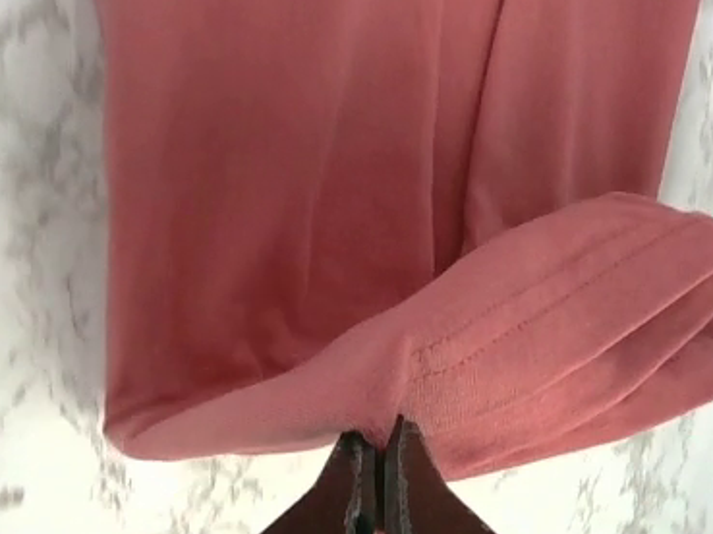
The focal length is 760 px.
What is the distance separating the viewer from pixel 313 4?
0.249 m

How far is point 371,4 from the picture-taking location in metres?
0.260

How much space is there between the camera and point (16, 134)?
0.731 feet

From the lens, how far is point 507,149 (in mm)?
295

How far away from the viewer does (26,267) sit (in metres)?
0.232

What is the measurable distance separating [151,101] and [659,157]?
0.734ft

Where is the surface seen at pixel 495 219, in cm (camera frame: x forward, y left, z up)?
(29.6, -5.4, 1.8)

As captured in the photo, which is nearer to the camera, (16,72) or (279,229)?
(16,72)

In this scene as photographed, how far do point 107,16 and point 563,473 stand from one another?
298mm

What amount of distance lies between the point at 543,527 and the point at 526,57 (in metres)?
0.241

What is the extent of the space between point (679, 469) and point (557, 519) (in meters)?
0.100

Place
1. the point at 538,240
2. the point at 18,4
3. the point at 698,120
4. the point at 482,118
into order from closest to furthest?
the point at 538,240, the point at 18,4, the point at 482,118, the point at 698,120

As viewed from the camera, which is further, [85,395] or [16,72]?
[85,395]

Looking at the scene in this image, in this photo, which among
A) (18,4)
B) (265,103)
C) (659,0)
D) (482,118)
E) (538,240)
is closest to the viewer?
(538,240)

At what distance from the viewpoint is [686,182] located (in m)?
0.373

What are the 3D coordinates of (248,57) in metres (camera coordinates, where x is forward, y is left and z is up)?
(0.242, 0.033, 0.064)

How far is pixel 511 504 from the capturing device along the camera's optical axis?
1.214 ft

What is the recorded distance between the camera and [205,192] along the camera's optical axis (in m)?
0.245

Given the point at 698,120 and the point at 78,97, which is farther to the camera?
the point at 698,120

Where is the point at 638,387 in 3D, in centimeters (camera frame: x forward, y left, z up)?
(21.3, -8.1, -3.5)

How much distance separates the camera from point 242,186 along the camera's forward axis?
251mm

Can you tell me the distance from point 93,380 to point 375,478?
0.548 feet

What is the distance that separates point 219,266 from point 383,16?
0.328 ft
